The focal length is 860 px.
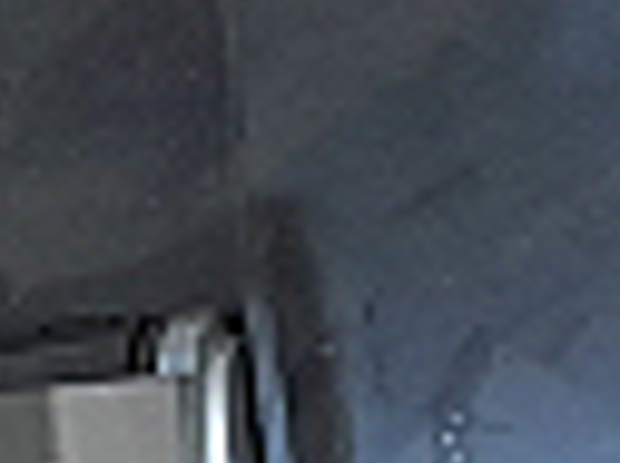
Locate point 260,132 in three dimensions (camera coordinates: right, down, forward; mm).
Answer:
(-26, -49, 438)

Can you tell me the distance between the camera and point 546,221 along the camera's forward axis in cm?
40.7

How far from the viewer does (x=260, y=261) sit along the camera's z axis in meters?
0.380

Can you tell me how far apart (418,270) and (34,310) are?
204 millimetres

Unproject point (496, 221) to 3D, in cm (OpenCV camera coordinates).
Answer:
(8.0, -0.3, 41.0)

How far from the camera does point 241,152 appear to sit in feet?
1.436

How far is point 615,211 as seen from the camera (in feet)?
1.326

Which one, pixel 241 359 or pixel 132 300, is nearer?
pixel 241 359

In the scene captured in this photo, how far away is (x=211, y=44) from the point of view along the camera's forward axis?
1.623ft

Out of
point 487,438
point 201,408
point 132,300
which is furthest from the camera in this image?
point 132,300

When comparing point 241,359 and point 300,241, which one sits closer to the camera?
point 241,359

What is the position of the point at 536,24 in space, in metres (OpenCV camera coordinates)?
(0.098, -0.092, 0.430)

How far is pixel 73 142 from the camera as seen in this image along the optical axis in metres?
0.487

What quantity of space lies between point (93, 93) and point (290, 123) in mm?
132

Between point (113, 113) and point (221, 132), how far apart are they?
0.068 meters

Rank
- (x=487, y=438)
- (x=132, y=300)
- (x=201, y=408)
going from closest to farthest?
(x=201, y=408), (x=487, y=438), (x=132, y=300)

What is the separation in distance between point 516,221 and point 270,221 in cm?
10.9

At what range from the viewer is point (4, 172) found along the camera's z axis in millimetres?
489

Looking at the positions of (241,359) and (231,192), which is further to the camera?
(231,192)

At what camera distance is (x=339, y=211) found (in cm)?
42.2

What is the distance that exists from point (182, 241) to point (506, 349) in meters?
0.168

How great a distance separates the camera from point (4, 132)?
49.9 centimetres

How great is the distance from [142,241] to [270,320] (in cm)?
11.8
